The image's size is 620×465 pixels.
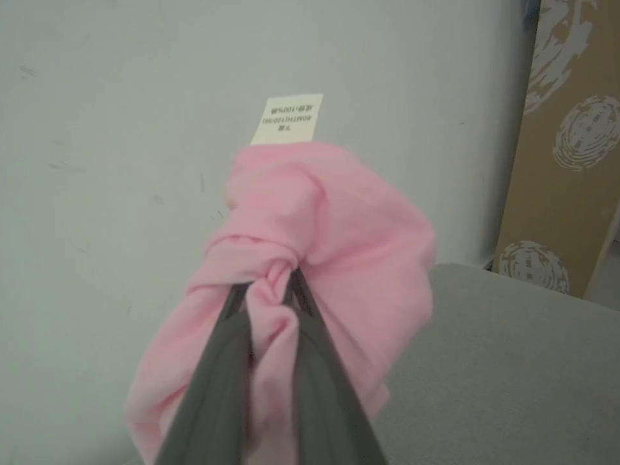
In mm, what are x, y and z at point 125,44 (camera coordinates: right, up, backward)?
(-197, 202, -323)

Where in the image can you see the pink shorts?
(321,220)

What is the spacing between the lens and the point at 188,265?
1.421ft

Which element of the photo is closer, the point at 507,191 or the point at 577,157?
the point at 577,157

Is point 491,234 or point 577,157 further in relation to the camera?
point 491,234

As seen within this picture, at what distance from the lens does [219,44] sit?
38.6 cm

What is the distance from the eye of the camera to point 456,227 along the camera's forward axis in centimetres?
88.3

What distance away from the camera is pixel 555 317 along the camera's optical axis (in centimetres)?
49.0

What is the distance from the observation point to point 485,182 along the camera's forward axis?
0.92m

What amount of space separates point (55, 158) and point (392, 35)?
548 mm

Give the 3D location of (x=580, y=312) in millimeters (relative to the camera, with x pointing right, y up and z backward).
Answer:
(412, -122, -494)

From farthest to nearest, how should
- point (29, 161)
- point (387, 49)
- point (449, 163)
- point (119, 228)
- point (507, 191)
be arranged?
1. point (507, 191)
2. point (449, 163)
3. point (387, 49)
4. point (119, 228)
5. point (29, 161)

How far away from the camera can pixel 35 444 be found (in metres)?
0.36

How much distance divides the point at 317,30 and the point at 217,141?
0.738ft

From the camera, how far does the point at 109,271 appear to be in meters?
0.37

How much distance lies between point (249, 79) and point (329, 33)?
6.04 inches

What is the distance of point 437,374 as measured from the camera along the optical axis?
0.40 metres

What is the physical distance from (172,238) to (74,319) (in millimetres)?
154
